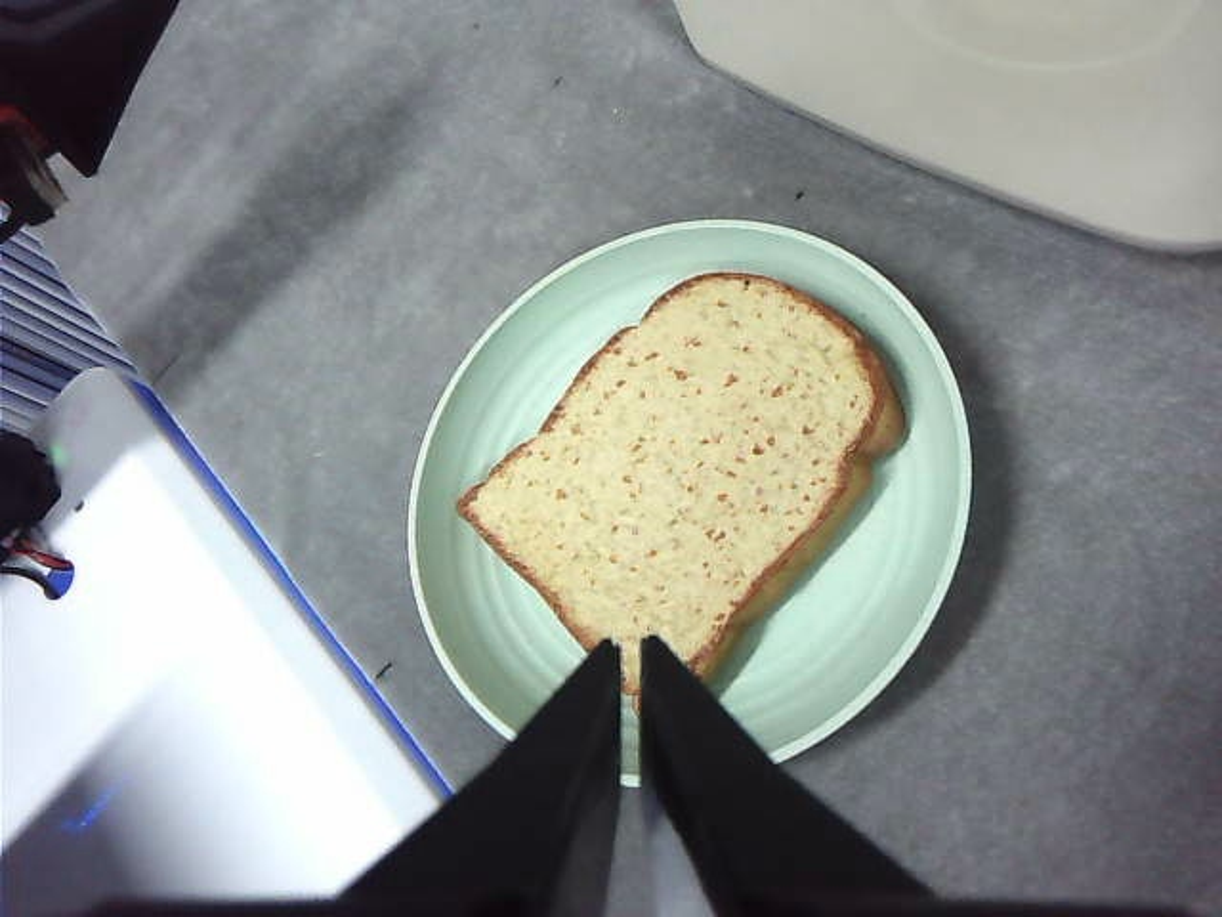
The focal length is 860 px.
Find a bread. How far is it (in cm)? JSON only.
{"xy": [701, 457], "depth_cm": 29.3}
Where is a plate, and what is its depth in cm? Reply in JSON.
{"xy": [821, 658], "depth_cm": 27.5}
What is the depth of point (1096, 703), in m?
0.24
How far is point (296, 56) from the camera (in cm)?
50.3
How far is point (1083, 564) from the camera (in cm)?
25.7
